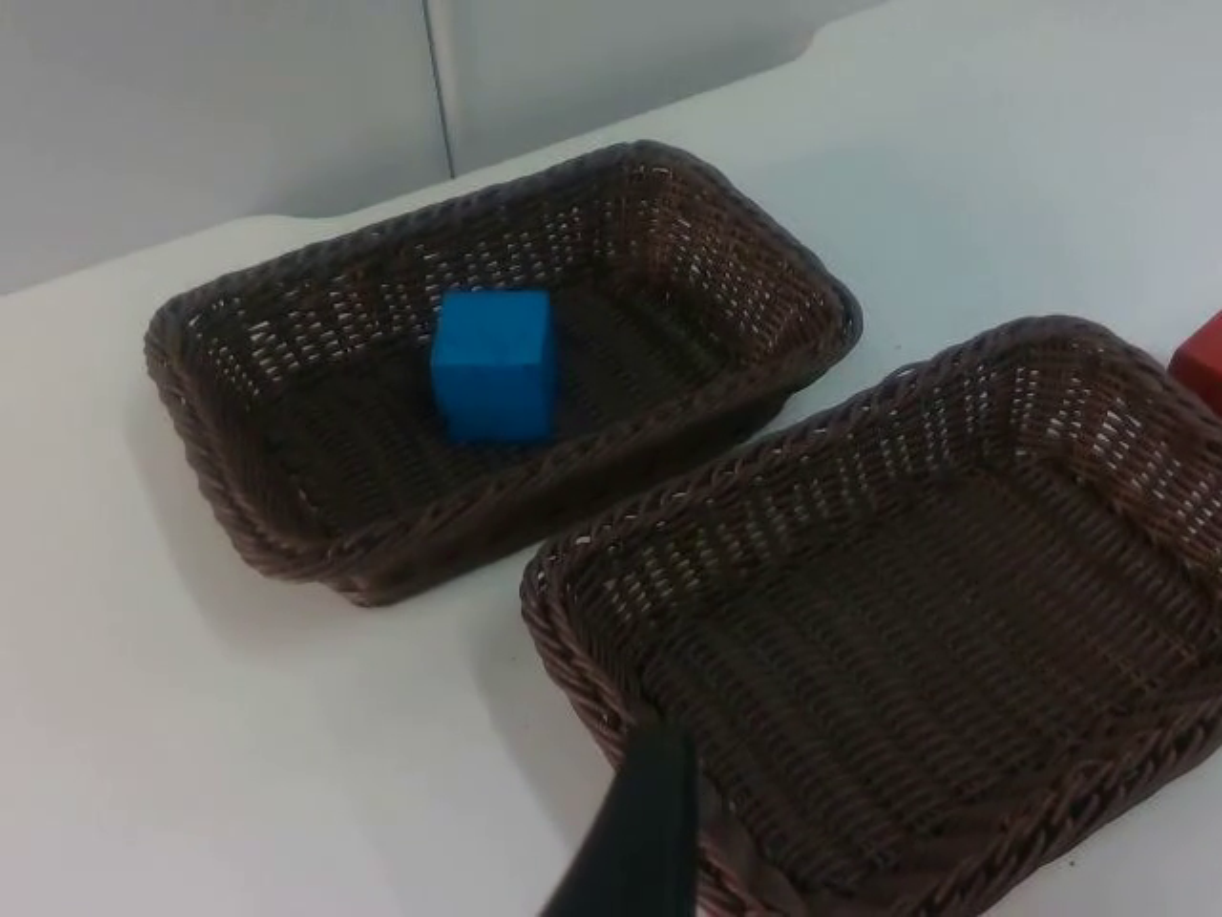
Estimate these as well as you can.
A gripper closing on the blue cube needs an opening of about fifty-four millimetres.
